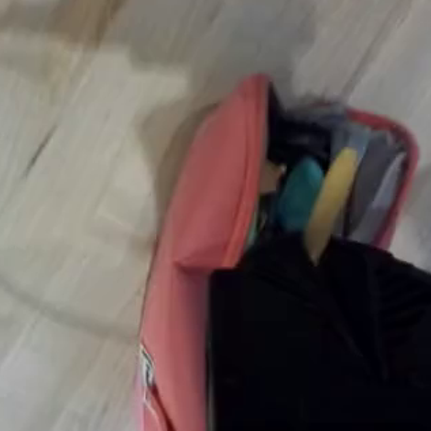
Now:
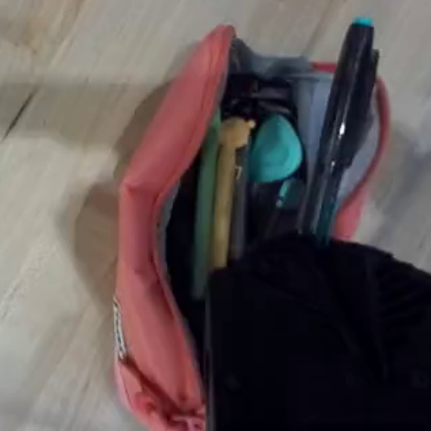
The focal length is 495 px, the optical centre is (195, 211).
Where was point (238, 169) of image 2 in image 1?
[262, 216]
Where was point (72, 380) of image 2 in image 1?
[93, 405]
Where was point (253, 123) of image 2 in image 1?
[284, 167]
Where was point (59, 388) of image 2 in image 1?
[80, 412]
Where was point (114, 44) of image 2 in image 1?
[138, 76]
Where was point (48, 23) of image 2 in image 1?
[69, 56]
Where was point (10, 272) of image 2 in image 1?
[33, 305]
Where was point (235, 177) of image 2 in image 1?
[260, 223]
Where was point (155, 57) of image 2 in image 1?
[182, 90]
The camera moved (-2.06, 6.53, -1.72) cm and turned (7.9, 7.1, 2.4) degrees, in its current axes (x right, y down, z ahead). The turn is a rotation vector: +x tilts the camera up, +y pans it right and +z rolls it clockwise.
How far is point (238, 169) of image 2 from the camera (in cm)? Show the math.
Same point in image 1: (262, 216)
Lens distortion: small
Without the rotation = (262, 216) rotated by (-7.9, -7.1, -2.4) degrees = (202, 283)
Parallax in y = 283 - 169 = 114 px
Pixels from centre = 283 - 211 = 72 px
Depth = (focal length × move down - pixels from centre × move ahead) / parallax = (495 × 6.53 - 72 × (-1.72)) / 114 = (3232.35 - (-123.84)) / 114 = 3356.19 / 114 = 29.4 cm
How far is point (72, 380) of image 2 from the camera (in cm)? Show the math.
Same point in image 1: (93, 405)
Lens distortion: small
Without the rotation = (93, 405) rotated by (-7.9, -7.1, -2.4) degrees = (28, 504)
Parallax in y = 504 - 380 = 124 px
Pixels from centre = 504 - 211 = 293 px
Depth = (focal length × move down - pixels from centre × move ahead) / parallax = (495 × 6.53 - 293 × (-1.72)) / 124 = (3232.35 - (-503.96)) / 124 = 3736.31 / 124 = 30.1 cm
